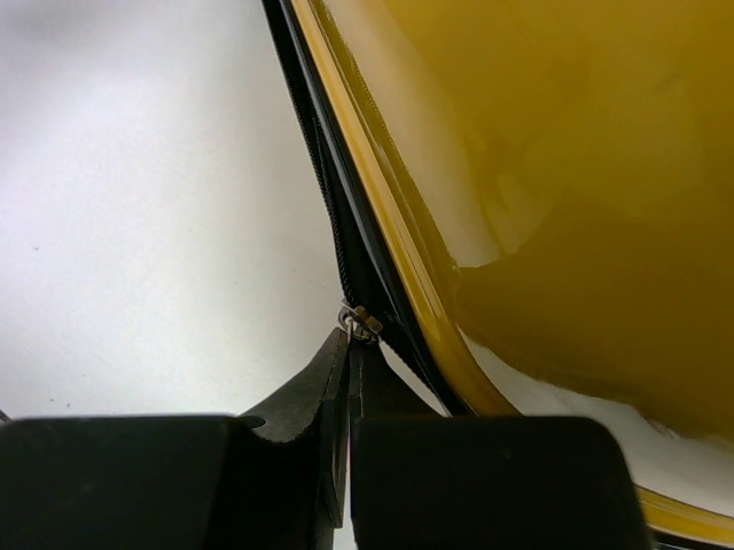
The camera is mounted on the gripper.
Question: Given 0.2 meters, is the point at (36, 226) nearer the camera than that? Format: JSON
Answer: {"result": false}

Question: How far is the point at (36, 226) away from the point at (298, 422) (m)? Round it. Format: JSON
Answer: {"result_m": 0.35}

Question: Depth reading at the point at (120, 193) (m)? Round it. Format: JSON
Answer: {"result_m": 0.33}

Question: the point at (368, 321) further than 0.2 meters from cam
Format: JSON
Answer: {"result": false}

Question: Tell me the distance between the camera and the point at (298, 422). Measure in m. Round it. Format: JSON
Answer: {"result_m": 0.07}

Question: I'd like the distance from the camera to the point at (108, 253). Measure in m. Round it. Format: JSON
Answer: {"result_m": 0.31}

